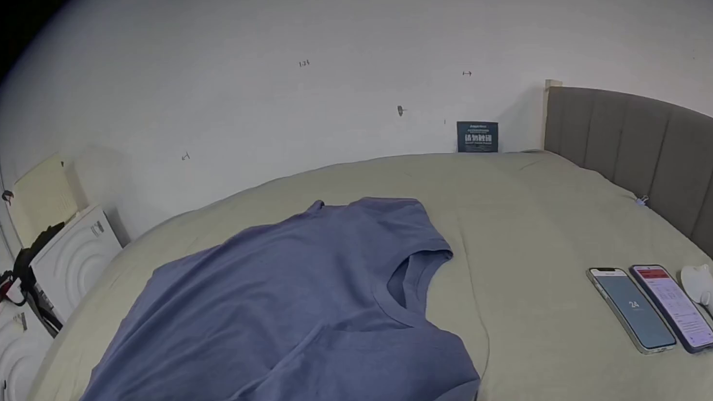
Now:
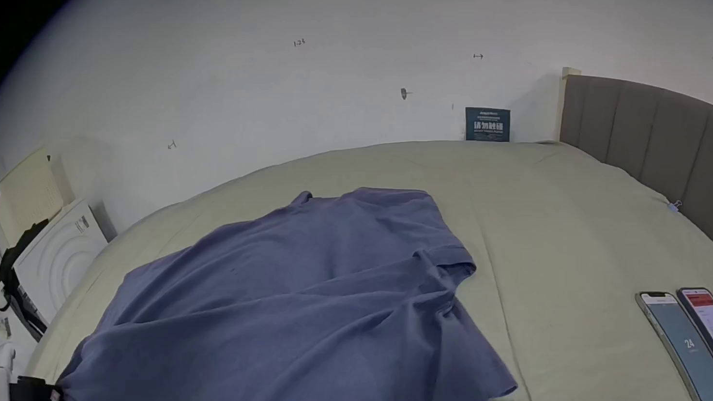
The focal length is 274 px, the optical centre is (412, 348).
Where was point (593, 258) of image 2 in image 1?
[551, 245]
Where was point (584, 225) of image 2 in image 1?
[548, 221]
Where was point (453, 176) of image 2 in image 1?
[442, 186]
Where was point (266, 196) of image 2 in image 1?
[282, 204]
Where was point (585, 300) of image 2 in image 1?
[539, 274]
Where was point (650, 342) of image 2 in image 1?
[595, 302]
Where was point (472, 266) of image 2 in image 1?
[449, 253]
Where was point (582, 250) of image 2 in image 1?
[543, 239]
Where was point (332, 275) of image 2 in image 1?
[345, 261]
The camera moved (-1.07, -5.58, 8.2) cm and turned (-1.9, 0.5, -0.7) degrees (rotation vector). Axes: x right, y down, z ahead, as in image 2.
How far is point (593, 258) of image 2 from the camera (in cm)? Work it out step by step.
In image 1: (551, 245)
Lens distortion: too large to triangulate
Estimated depth ≈ 27.3 cm
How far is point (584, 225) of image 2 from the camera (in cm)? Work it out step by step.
In image 1: (548, 221)
Lens distortion: too large to triangulate
Estimated depth ≈ 31.8 cm
